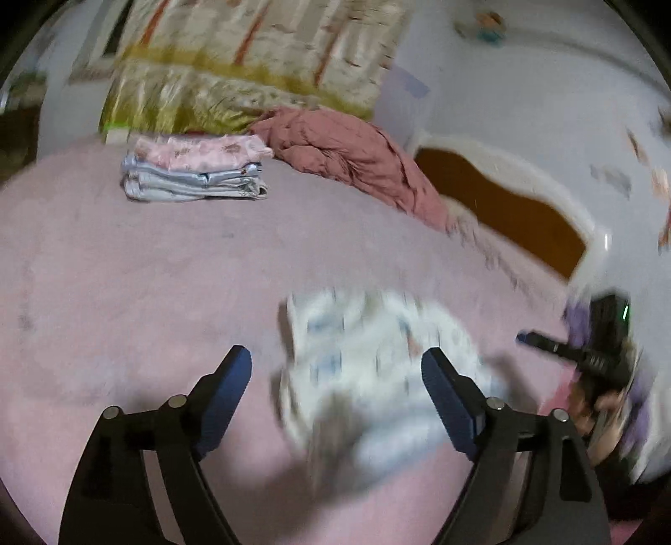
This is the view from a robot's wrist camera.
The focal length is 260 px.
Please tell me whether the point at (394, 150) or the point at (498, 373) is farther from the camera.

point at (394, 150)

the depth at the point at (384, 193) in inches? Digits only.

40.8

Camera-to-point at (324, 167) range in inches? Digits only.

39.9

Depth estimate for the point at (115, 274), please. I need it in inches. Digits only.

8.0

